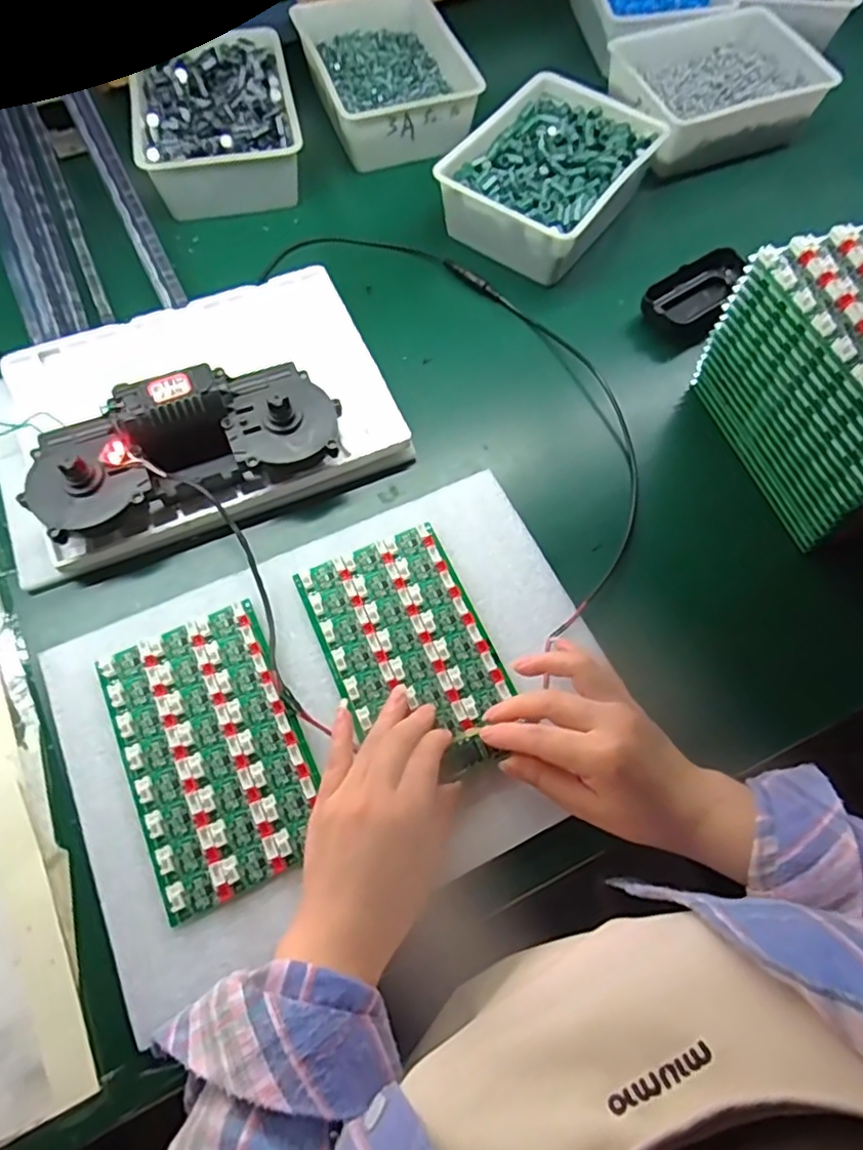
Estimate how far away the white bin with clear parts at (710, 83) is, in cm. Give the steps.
Edges: (618, 99), (812, 46)
Real size ≈ 20.9 cm
Size in pixels = √((812 − 618)² + (99 − 46)²) = 201 px
Focal length ≈ 640 px
Distance = focal length × real size ÷ size in pixels = 640 × 20.9 ÷ 201 = 66.5 cm
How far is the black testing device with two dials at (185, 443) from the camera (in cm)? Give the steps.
Edges: (18, 498), (340, 403)
Real size ≈ 24.6 cm
Size in pixels = √((340 − 18)² + (498 − 403)²) = 336 px
Distance = focal length × real size ÷ size in pixels = 640 × 24.6 ÷ 336 = 46.9 cm
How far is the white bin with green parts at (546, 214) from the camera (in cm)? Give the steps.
Edges: (609, 97), (473, 250)
Real size ≈ 19.2 cm
Size in pixels = √((609 − 473)² + (250 − 97)²) = 205 px
Distance = focal length × real size ÷ size in pixels = 640 × 19.2 ÷ 205 = 59.9 cm
